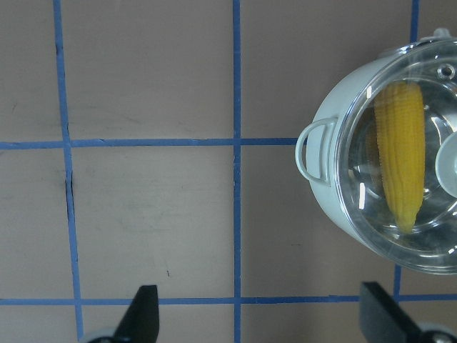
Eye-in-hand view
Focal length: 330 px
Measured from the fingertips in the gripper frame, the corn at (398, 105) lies 17.5 cm to the right, 11.0 cm up and 21.9 cm forward.
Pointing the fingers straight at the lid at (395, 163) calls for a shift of 18.0 cm to the right and 4.4 cm up.
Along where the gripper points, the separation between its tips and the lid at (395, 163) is 22.8 cm.
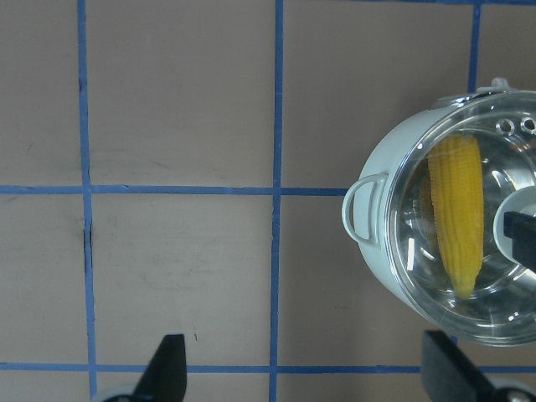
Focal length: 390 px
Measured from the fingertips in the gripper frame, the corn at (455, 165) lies 17.7 cm to the right, 7.0 cm up and 24.4 cm forward.
